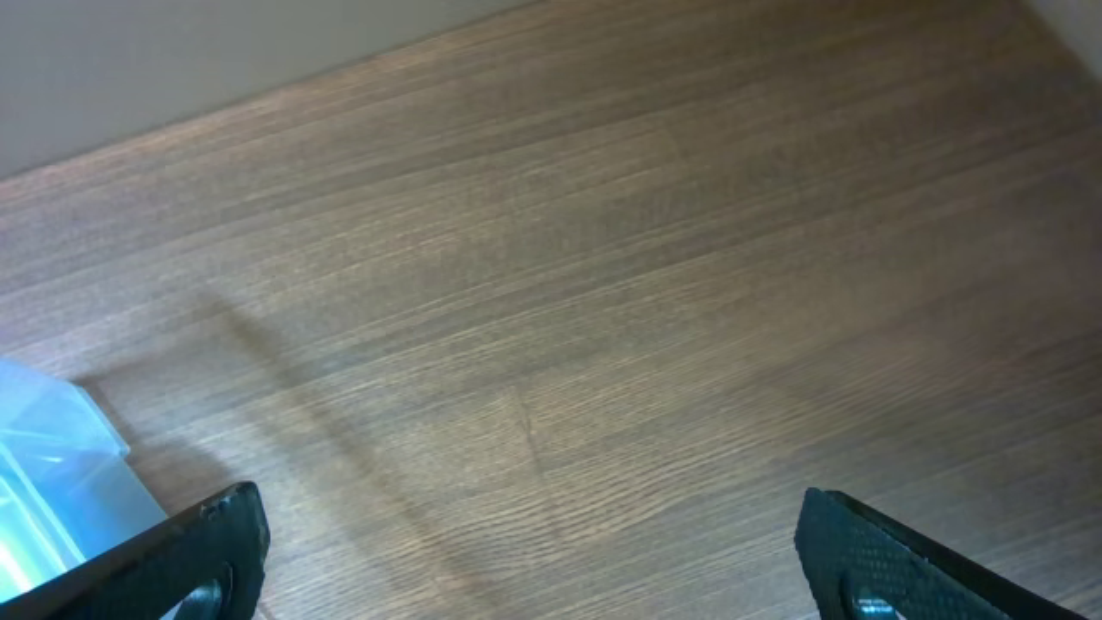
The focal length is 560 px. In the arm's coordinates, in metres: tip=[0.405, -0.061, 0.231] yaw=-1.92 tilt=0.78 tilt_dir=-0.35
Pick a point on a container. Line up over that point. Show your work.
Container: at (50, 474)
Going straight down, the gripper lands at: (547, 512)
Offset right in the image ≈ -0.246 m
Offset up in the image ≈ 0.016 m
Image right, in the arm's axes = (cos(yaw), sin(yaw)) = (cos(-1.92), sin(-1.92)) = (-0.342, -0.940)
Image up, in the arm's axes = (-sin(yaw), cos(yaw)) = (0.940, -0.342)
Move = offset right * image right + offset up * image up = -0.246 * (-0.342, -0.940) + 0.016 * (0.940, -0.342) = (0.099, 0.226) m
Goal = tip + move = (0.405, -0.061) + (0.099, 0.226) = (0.504, 0.165) m
Length of the move = sqrt(0.099^2 + 0.226^2) = 0.247 m
Lined up before the move (within 0.02 m)? 0.247 >= 0.02, so no
